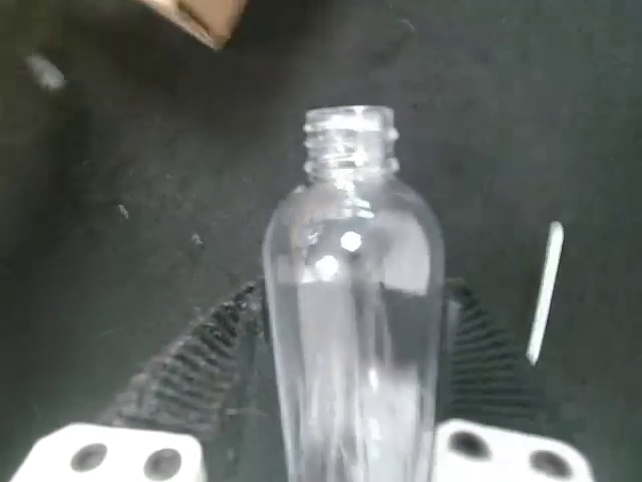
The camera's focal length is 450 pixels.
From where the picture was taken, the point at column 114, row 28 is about 0.161 metres away.
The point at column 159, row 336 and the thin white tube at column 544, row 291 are 0.151 metres apart.
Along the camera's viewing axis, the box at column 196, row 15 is 0.137 metres out.
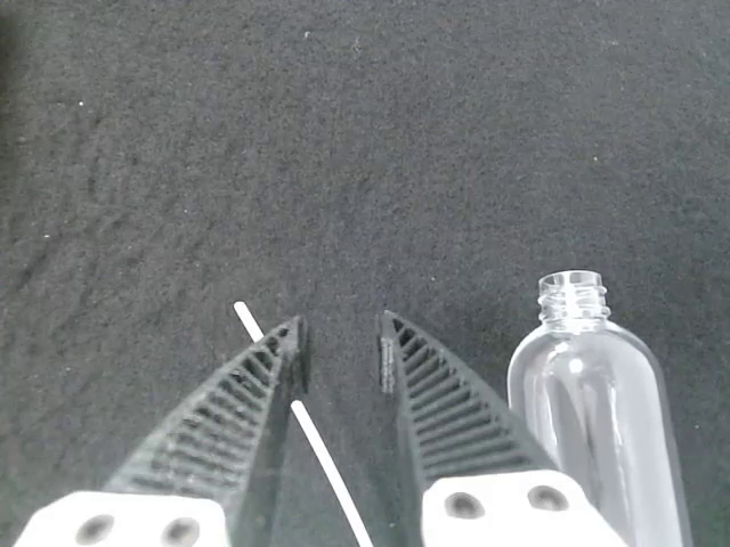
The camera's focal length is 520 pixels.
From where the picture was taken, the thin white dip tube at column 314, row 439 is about 0.163 metres away.
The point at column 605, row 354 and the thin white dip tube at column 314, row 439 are 0.088 metres apart.
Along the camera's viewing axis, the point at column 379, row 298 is 0.177 metres out.
